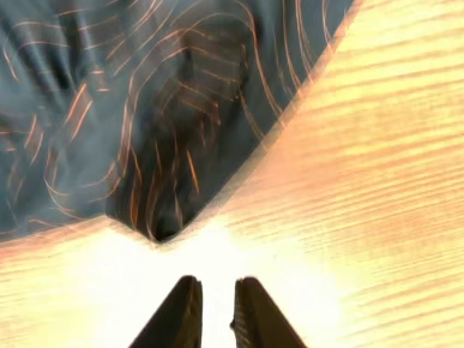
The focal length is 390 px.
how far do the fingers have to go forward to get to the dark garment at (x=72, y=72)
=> 5.1 inches
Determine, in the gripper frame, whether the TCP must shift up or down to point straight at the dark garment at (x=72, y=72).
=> up
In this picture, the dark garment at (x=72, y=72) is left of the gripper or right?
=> left
